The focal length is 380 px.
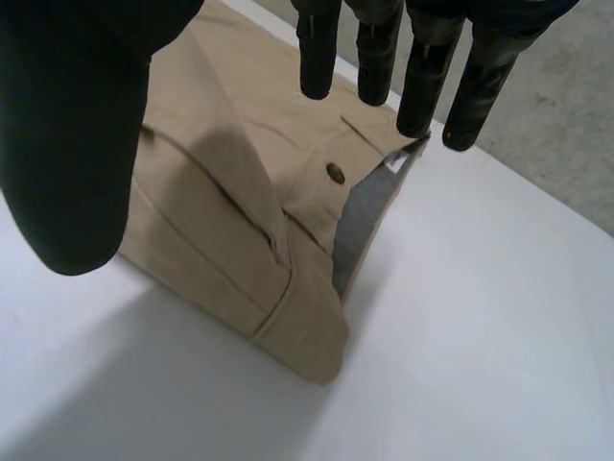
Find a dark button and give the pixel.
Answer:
(335,173)

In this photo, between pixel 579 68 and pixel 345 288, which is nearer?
pixel 345 288

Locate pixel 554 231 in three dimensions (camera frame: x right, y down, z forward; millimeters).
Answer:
(355, 6, 531)

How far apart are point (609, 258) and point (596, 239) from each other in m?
0.040

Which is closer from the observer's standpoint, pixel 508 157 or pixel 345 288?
pixel 345 288

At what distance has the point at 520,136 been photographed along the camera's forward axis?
0.604 metres

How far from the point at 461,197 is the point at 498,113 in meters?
0.202

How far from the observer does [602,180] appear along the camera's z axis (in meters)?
0.578

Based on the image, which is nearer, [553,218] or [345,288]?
[345,288]

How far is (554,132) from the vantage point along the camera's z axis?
58.0 cm

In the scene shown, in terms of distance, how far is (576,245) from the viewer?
527 millimetres

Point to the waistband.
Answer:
(304, 322)

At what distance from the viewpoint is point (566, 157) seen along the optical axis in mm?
587

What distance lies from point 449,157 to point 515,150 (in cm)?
14.4

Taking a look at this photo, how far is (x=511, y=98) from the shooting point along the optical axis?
1.929ft

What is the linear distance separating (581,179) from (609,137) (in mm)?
68

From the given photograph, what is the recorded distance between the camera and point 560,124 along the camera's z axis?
1.879 ft

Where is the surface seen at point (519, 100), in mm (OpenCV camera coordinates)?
(337, -198, 585)

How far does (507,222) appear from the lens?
1.662 feet
